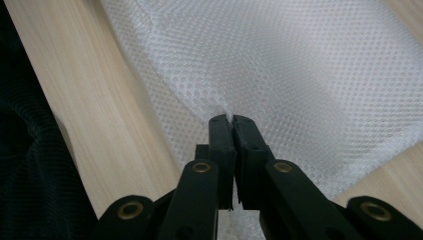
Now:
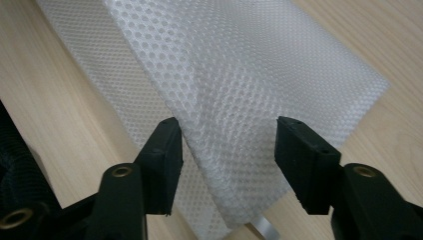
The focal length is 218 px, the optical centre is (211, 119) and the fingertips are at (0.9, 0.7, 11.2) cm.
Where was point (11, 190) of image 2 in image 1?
[37, 161]
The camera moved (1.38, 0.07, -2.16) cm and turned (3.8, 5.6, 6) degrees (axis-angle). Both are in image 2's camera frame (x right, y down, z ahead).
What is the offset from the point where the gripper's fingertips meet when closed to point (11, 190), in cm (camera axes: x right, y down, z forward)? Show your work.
Same point in image 1: (37, 161)
Lens distortion: small
With the camera's turn undone = (37, 161) rotated by (-3.8, -5.6, -6) degrees = (2, 202)
Parallax in y = 202 − 190 = 12 px
Pixels from centre = 202 − 119 = 83 px
Depth = (focal length × move down − pixels from centre × move ahead) ÷ parallax = (218 × 0.07 − 83 × (-2.16)) ÷ 12 = (15.26 − (-179.28)) ÷ 12 = 194.54 ÷ 12 = 16.2 cm
Right of the camera = (x − centre x) × depth ÷ focal length = (11 − 211) × 16.2 ÷ 218 = -14.9 cm
Down from the camera = (y − centre y) × depth ÷ focal length = (190 − 119) × 16.2 ÷ 218 = 5.3 cm
Offset = (right, down, depth) − fingertips = (-14.9, 5.3, 16.2) − (0.9, 0.7, 11.2) = (-15.8, 4.6, 5.0) cm
Between the fingers? no
